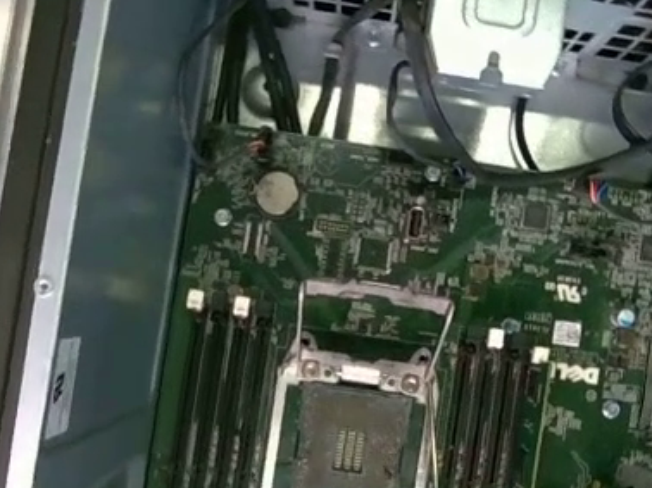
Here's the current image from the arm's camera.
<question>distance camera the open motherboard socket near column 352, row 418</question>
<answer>12.3in.</answer>
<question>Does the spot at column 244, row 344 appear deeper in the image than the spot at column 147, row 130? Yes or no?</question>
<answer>Yes.</answer>
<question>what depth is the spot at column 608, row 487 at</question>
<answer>11.4in.</answer>
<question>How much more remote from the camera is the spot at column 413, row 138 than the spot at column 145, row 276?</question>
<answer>2.3in.</answer>
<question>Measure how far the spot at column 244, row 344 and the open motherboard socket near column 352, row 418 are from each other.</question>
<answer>2.4in.</answer>
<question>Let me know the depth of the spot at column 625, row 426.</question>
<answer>12.3in.</answer>
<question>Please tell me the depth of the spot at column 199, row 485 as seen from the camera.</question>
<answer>12.3in.</answer>
